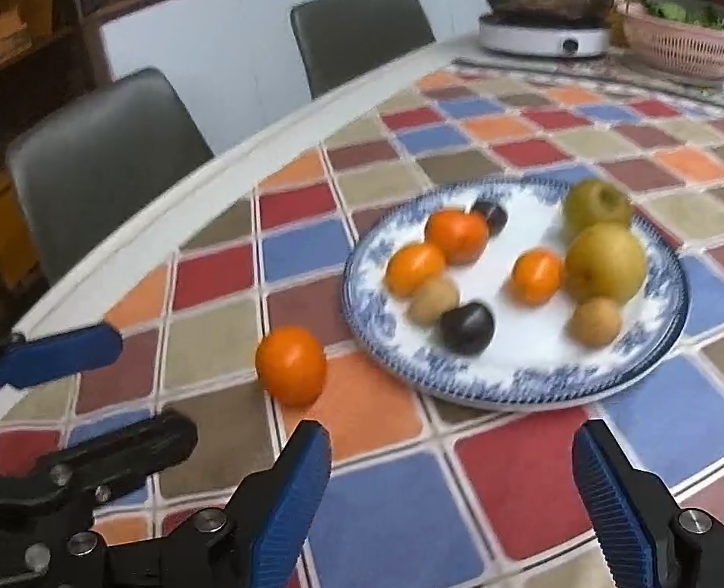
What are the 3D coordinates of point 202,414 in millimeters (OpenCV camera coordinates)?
(-93, 67, 251)

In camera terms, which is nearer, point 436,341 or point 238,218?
point 436,341

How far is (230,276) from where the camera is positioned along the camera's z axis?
346 millimetres

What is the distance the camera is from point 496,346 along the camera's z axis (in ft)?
0.80

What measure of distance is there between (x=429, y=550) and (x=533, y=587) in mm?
46

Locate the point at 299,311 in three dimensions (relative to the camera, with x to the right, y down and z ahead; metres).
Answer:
(-0.040, 0.011, 0.301)

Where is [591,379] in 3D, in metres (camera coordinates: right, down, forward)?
(0.109, 0.042, 0.204)

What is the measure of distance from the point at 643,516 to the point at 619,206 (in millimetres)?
244

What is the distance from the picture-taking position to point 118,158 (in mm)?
752

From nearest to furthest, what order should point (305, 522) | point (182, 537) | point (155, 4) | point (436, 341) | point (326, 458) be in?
1. point (182, 537)
2. point (305, 522)
3. point (326, 458)
4. point (436, 341)
5. point (155, 4)

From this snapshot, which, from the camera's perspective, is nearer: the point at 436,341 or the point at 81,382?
the point at 436,341

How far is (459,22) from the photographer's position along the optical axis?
1799 mm

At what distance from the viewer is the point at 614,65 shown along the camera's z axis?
2.143ft

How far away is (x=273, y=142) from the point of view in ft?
1.79

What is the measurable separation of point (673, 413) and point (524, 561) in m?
0.11

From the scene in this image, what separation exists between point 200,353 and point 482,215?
20.9 cm

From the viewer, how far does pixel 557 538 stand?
16.3cm

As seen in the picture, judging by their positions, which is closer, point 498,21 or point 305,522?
point 305,522

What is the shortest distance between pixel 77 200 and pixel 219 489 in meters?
0.71

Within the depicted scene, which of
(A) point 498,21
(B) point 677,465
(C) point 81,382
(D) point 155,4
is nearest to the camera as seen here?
(B) point 677,465

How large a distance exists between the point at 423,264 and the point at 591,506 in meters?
0.19

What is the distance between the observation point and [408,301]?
0.28 metres

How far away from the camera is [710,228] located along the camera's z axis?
0.953 ft
